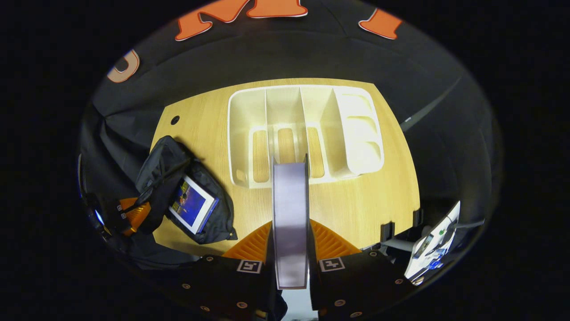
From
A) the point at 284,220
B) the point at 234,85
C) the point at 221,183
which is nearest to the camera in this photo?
the point at 284,220

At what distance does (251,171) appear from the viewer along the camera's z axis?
40.6cm

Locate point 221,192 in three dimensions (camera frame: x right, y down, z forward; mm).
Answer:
(-182, 90, 366)

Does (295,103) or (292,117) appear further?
(292,117)

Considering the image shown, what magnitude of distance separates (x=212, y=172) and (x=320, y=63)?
57.1 cm

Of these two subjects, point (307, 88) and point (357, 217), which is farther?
point (357, 217)

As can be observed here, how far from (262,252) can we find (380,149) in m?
0.298

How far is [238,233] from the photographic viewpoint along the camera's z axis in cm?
35.9

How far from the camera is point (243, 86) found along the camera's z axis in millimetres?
495

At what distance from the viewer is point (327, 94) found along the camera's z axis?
0.292 m

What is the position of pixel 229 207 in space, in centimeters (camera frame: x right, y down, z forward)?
(-16.3, 14.0, 37.3)

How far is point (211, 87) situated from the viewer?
465 mm

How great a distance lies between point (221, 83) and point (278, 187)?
57.7 centimetres

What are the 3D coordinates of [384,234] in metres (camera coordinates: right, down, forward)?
(0.312, 0.253, 0.318)

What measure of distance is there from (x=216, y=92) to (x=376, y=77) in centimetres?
71.9

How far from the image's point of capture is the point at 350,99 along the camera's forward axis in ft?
0.888

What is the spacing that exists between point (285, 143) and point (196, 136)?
0.329m

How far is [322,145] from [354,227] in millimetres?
297

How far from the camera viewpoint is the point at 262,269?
6.1cm

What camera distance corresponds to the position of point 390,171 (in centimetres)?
38.4

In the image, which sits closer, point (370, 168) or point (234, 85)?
point (370, 168)

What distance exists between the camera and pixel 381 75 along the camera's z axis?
0.399 m

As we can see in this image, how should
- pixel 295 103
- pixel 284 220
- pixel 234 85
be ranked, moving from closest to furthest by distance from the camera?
pixel 284 220 < pixel 295 103 < pixel 234 85
